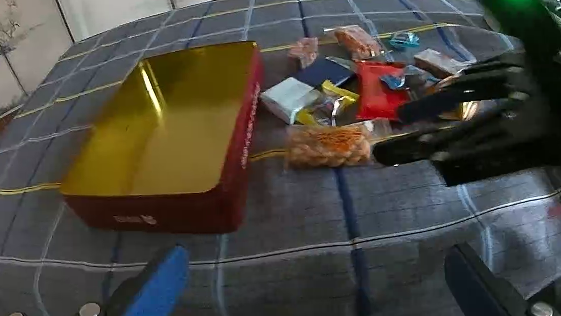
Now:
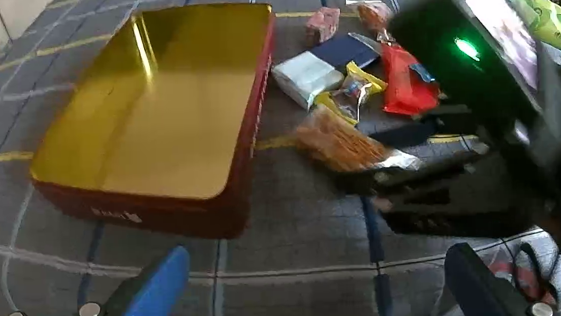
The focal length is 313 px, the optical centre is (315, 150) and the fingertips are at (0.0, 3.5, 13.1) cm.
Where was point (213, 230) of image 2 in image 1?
[215, 226]
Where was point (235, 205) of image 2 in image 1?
[232, 202]
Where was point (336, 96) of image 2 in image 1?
[314, 112]
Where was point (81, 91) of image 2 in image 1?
[100, 128]
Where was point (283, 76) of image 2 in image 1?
[270, 99]
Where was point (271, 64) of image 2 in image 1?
[259, 91]
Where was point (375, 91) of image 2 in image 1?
[349, 102]
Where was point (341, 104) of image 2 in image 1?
[319, 118]
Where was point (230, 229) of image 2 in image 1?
[228, 223]
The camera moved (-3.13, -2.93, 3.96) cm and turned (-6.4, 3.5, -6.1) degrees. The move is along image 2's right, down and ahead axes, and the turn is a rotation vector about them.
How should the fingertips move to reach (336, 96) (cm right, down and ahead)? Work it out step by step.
Same point in image 1: (314, 112)
Lens distortion: small
Without the rotation = (314, 112) rotated by (6.4, -3.5, 6.1) degrees = (301, 75)
Parallax in x = 301 - 336 = -35 px
Pixels from centre = 301 - 315 = -14 px
Depth = (focal length * move right - pixels from centre * move ahead) / parallax = (313 * (-3.13) - (-14) * 3.96) / (-35) = (-979.69 - (-55.44)) / (-35) = -924.25 / (-35) = 26.4 cm
Right of the camera = (x - centre x) * depth / focal length = (336 - 315) * 26.4 / 313 = 1.8 cm
Down from the camera = (y - centre y) * depth / focal length = (96 - 150) * 26.4 / 313 = -4.6 cm
Offset = (right, down, depth) - fingertips = (1.8, -4.6, 26.4) - (0.0, 3.5, 13.1) = (1.8, -8.1, 13.3) cm
Would closing now pinch that exact spot? no
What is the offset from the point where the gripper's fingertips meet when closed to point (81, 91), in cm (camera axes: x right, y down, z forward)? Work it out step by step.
Same point in image 1: (100, 128)
Lens distortion: too large to triangulate
Depth: about 23.0 cm
Right of the camera: about -22.2 cm
Down from the camera: about -5.6 cm
Offset = (right, down, depth) - fingertips = (-22.2, -5.6, 23.0) - (0.0, 3.5, 13.1) = (-22.2, -9.1, 9.9) cm
Would closing now pinch that exact spot? no
